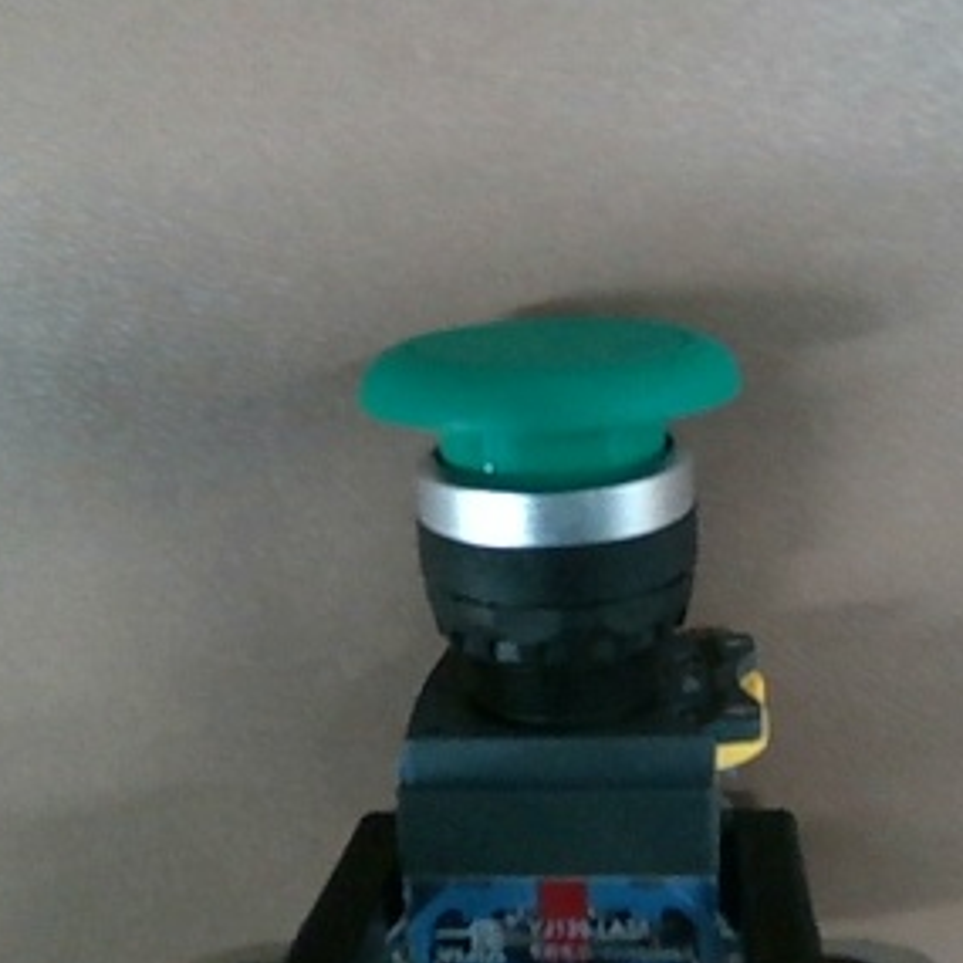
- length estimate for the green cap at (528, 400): 4 centimetres
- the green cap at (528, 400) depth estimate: 13 centimetres
